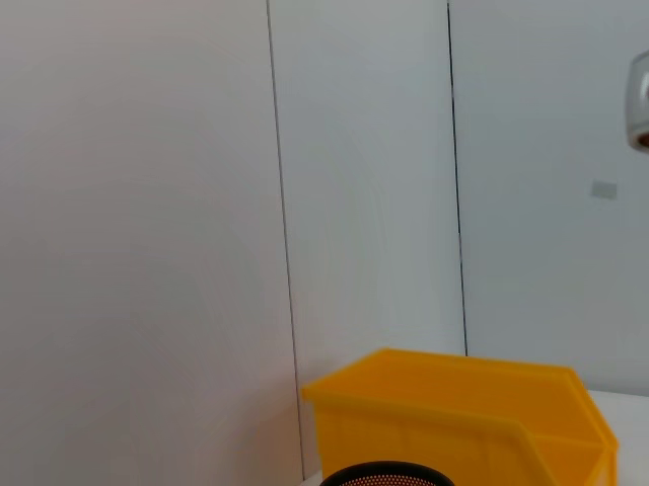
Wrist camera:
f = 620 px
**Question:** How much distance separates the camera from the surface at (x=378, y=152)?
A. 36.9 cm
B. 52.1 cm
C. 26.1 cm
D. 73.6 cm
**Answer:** D

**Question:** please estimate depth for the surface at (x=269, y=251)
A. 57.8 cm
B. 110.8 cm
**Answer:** A

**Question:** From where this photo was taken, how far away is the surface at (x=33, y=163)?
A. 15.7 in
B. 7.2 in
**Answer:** A

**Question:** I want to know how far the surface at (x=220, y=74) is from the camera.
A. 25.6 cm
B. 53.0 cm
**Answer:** B

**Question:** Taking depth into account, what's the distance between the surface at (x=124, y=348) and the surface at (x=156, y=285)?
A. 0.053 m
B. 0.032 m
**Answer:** A

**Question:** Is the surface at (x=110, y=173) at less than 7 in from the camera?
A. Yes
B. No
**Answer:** B

